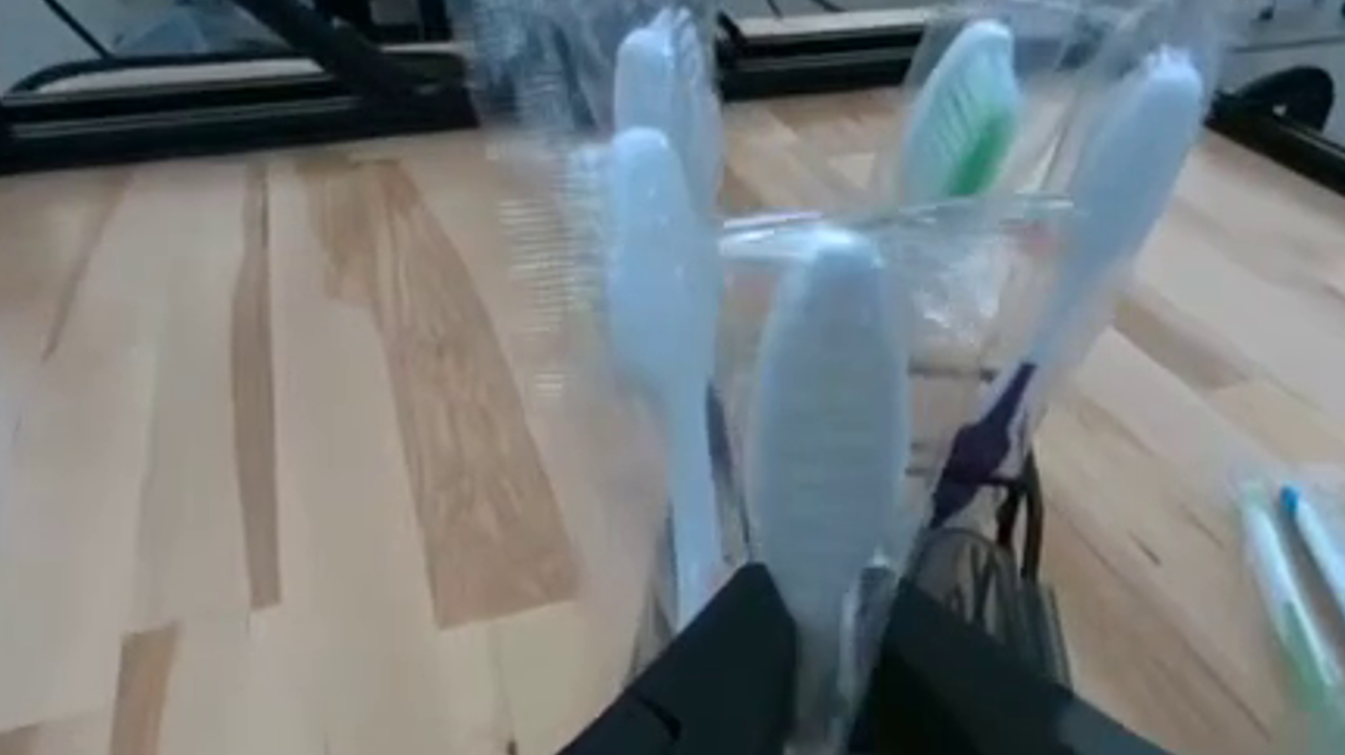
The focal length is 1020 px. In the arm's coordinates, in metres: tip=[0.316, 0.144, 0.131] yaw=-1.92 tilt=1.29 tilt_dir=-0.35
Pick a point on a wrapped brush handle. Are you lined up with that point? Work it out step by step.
Wrapped brush handle: pixel (825, 432)
Where the gripper would land if lowered straight down: (823, 606)
Error right in the image ~ -0.002 m
Error up in the image ~ -0.004 m
Image right, in the arm's axes = (cos(yaw), sin(yaw)) = (cos(-1.92), sin(-1.92)) = (-0.342, -0.940)
Image up, in the arm's axes = (-sin(yaw), cos(yaw)) = (0.940, -0.342)
Move = error right * image right + error up * image up = -0.002 * (-0.342, -0.940) + (-0.004) * (0.940, -0.342) = (-0.003, 0.003) m
Target = tip + move = (0.316, 0.144) + (-0.003, 0.003) = (0.313, 0.147) m
Length of the move = sqrt((-0.003)**2 + 0.003**2) = 0.004 m
Lined up (within 0.02 m)? 0.004 < 0.02, so yes
